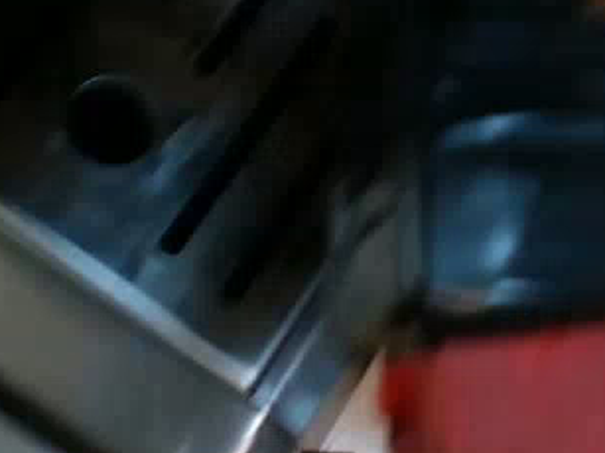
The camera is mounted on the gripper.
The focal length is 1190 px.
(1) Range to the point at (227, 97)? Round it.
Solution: 0.24 m
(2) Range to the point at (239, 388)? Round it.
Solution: 0.23 m
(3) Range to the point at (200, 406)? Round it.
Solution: 0.23 m
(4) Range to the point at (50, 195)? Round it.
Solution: 0.23 m
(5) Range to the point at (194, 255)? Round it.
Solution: 0.23 m
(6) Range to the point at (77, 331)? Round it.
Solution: 0.22 m
